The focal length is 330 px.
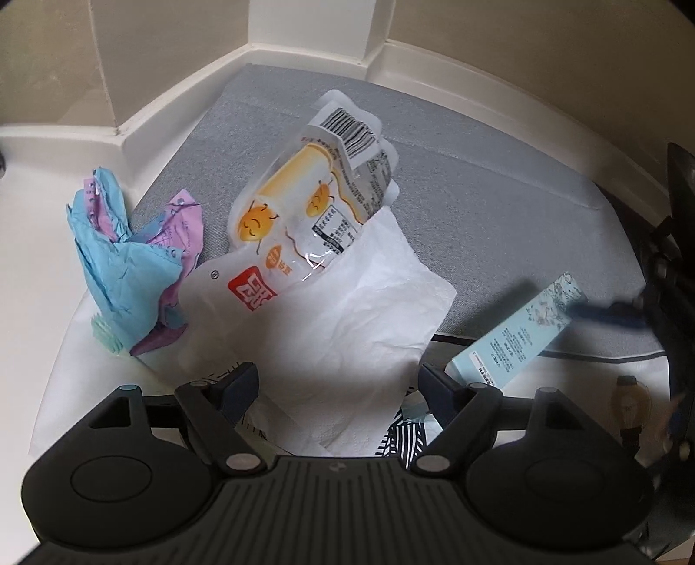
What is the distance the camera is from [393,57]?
379 millimetres

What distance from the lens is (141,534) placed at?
35mm

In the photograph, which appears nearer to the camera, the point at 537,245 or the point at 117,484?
the point at 117,484

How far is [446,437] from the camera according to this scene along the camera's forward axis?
0.230 ft

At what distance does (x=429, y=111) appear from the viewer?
29.3 centimetres

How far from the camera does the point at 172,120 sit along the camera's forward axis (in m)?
0.219

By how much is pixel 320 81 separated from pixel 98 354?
1.036ft

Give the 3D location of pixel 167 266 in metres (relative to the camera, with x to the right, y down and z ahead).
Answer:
(-0.078, -0.014, 0.131)

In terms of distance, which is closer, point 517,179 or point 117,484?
point 117,484

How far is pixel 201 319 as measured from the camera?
13.9 cm

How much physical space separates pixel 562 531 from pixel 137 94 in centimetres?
31.8

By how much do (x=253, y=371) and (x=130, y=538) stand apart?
9.1cm

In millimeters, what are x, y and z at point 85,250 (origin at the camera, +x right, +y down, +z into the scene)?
(-140, -26, 137)

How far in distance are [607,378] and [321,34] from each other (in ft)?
1.404

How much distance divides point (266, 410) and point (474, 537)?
10.6 centimetres

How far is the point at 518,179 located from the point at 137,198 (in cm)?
34.2

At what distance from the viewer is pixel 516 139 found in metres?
0.314

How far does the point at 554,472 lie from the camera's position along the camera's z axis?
0.164ft

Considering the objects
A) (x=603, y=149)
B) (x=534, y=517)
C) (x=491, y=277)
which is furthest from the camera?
(x=603, y=149)

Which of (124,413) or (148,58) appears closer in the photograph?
(124,413)

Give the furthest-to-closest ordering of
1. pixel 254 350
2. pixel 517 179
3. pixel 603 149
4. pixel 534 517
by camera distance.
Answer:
pixel 603 149
pixel 517 179
pixel 254 350
pixel 534 517

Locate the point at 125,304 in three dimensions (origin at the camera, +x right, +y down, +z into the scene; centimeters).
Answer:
(-9.7, 0.3, 12.3)

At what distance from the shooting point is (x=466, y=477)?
2.15 inches
